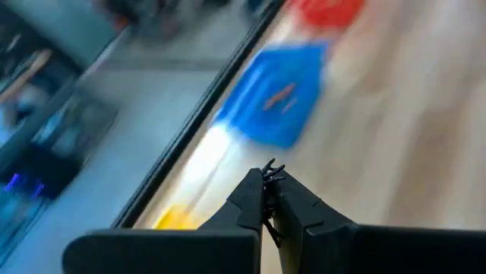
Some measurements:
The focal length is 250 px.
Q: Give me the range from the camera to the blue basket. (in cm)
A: 38.6 centimeters
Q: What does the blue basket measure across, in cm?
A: 11.9 centimeters
